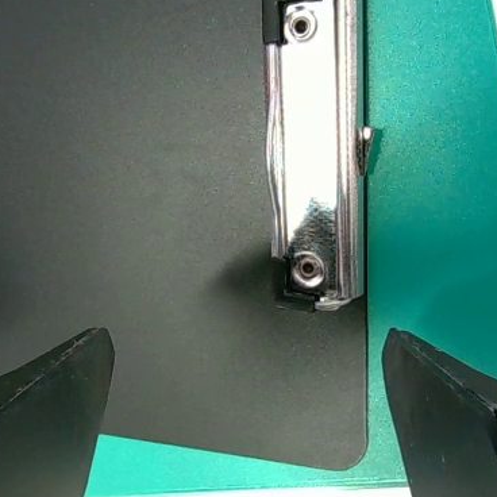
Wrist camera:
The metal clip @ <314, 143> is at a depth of 0.16 m.
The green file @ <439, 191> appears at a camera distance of 0.16 m.
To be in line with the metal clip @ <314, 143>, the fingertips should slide 0.02 m right.
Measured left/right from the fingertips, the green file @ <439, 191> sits 0.06 m right.
